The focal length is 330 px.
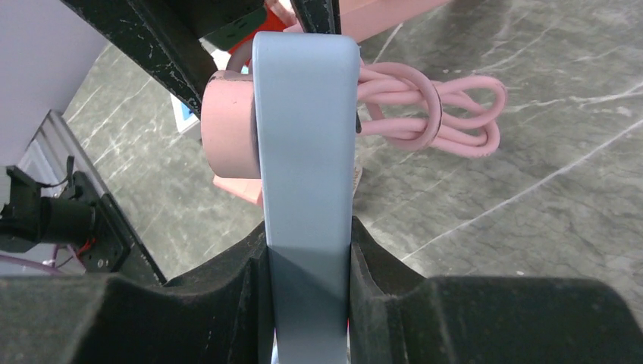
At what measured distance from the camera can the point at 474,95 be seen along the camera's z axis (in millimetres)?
281

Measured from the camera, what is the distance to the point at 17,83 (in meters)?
0.565

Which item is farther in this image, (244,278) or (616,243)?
(616,243)

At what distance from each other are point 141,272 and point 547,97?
0.476 metres

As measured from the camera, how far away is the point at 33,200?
396mm

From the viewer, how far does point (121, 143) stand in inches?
19.70

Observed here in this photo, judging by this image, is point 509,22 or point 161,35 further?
point 509,22

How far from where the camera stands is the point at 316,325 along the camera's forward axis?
0.389 feet

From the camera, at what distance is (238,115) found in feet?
0.313

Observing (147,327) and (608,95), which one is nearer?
(147,327)

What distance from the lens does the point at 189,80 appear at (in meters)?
0.121

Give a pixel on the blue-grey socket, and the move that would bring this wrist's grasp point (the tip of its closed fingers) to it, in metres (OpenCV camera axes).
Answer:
[307,129], offset (0.000, -0.033, -0.059)

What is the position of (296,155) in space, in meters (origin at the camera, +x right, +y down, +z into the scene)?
(-0.009, -0.007, 0.093)

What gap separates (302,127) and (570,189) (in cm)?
23.5

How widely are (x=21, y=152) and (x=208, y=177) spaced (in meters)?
0.501

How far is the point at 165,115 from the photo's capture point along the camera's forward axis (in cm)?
46.6

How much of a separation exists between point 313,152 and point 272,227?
0.091 ft

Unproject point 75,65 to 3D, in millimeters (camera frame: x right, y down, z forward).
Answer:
(-467, -213, 603)

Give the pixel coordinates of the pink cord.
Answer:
(443,114)
